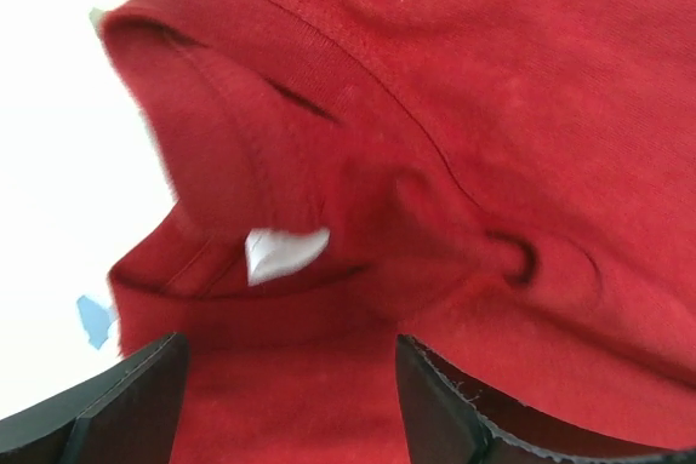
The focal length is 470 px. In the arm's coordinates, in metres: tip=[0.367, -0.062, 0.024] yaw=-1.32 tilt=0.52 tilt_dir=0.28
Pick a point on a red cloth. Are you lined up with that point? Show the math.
Red cloth: at (481, 129)
Going straight down, the gripper lands at: (291, 328)
Gap right in the image ≈ 0.055 m
Gap up in the image ≈ 0.065 m
Image right, in the arm's axes = (cos(yaw), sin(yaw)) = (cos(-1.32), sin(-1.32)) = (0.248, -0.969)
Image up, in the arm's axes = (-sin(yaw), cos(yaw)) = (0.969, 0.248)
Move = gap right × image right + gap up × image up = 0.055 × (0.248, -0.969) + 0.065 × (0.969, 0.248) = (0.077, -0.037) m
New position = tip + move = (0.367, -0.062) + (0.077, -0.037) = (0.444, -0.099) m
Length of the move = √(0.077² + (-0.037)²) = 0.085 m
Lined up (within 0.02 m)? 0.085 ≥ 0.02, so no
